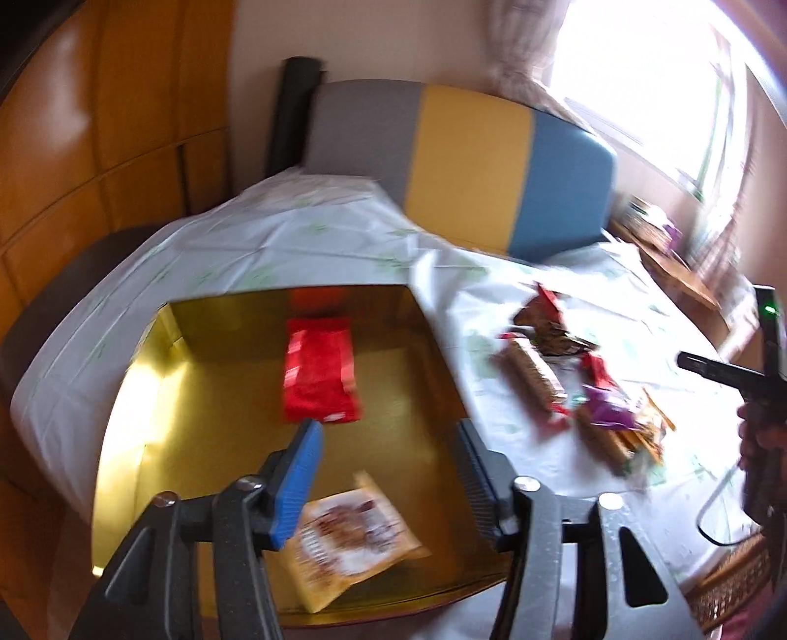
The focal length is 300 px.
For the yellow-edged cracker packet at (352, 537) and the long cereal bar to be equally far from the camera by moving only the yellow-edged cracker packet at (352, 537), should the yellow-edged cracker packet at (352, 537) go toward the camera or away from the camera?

away from the camera

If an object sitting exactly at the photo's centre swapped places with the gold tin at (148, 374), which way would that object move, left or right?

left

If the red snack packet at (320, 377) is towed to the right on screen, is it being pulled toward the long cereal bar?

yes

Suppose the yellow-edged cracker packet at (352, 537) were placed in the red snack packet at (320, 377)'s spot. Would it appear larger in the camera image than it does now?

no

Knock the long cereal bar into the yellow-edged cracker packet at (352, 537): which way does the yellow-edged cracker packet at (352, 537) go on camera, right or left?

left

